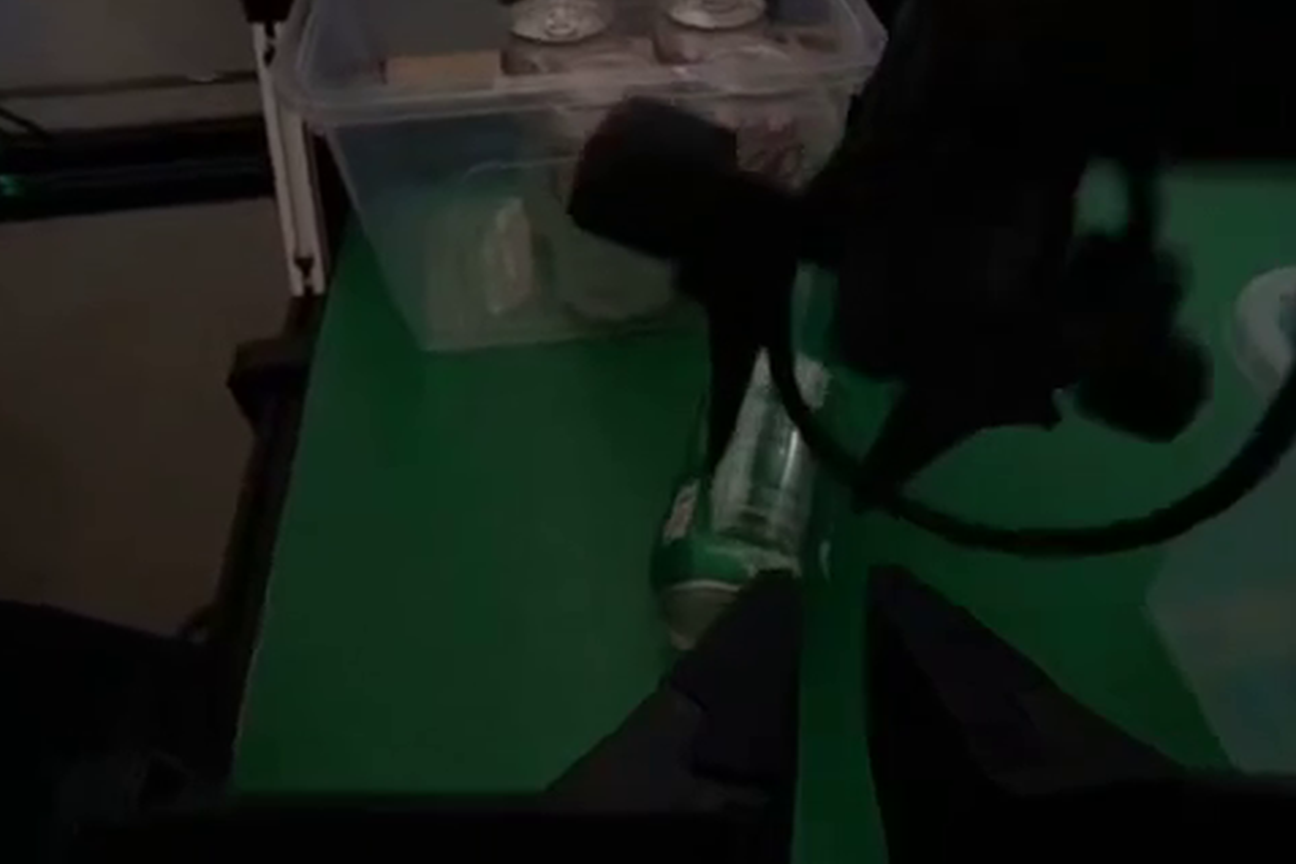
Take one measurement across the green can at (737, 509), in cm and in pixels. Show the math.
True size: about 5.1 cm
Opposite edges: (674, 488), (806, 532)
Size in pixels = sqrt((806 - 674)^2 + (532 - 488)^2) = 139 px
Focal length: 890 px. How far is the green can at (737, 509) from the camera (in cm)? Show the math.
Distance from the camera = focal length * true size / size in pixels = 890 * 5.1 / 139 = 32.7 cm
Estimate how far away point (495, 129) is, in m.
0.369
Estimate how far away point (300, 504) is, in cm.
39.8
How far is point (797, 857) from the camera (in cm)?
29.7
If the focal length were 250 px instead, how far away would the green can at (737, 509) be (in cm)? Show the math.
Distance from the camera = focal length * true size / size in pixels = 250 * 5.1 / 139 = 9.2 cm
